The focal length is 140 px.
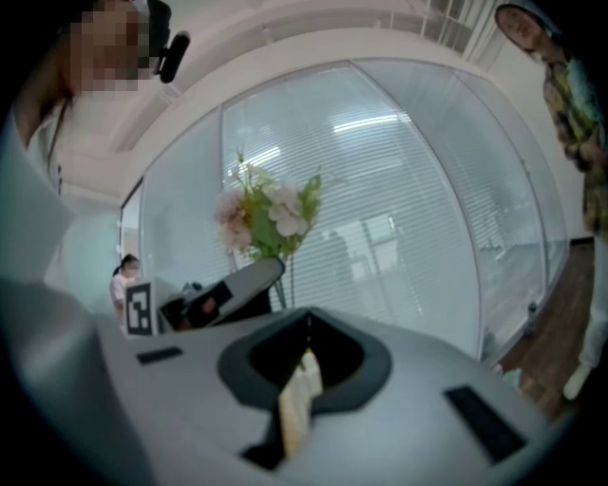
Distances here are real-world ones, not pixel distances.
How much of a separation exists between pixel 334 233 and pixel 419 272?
14.97 inches

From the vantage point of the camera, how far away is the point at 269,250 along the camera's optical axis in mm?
140

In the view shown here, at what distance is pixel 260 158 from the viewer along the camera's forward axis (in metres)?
0.648

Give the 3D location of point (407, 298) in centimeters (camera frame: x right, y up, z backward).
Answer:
(39.6, -23.1, -47.8)

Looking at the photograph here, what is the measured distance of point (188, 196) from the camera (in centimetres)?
71.6

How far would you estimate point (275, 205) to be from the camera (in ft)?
0.436

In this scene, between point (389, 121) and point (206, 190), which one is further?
point (206, 190)

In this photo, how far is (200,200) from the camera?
27.17 inches

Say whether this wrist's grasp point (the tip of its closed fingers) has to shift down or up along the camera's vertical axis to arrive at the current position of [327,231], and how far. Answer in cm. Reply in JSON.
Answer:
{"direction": "up", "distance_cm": 8.9}

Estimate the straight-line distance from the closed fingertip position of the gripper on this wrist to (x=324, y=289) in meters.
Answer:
0.465

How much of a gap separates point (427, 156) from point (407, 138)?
0.423ft

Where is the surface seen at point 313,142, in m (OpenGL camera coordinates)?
(0.032, 0.466, -0.606)

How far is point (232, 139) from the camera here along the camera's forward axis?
2.304 feet

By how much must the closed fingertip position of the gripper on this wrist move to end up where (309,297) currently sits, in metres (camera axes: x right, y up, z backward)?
(0.015, -0.177, -0.444)

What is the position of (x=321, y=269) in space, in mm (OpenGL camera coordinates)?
(56, -113, -553)

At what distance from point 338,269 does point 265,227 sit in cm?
45.2

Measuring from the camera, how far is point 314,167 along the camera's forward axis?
593 mm

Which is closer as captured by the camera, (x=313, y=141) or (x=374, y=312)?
(x=374, y=312)

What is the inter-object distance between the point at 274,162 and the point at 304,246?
1.410ft

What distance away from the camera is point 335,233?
1.817ft

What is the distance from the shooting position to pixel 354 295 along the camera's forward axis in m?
0.520

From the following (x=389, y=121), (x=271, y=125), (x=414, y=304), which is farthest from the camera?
(x=271, y=125)

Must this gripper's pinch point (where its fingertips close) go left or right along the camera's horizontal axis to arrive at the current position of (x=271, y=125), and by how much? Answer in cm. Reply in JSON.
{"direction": "left", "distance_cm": 19.5}

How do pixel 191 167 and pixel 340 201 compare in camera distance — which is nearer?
pixel 340 201

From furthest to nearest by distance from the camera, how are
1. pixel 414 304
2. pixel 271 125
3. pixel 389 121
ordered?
1. pixel 271 125
2. pixel 389 121
3. pixel 414 304

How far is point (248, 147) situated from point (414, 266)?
0.981 m

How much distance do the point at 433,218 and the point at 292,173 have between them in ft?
2.112
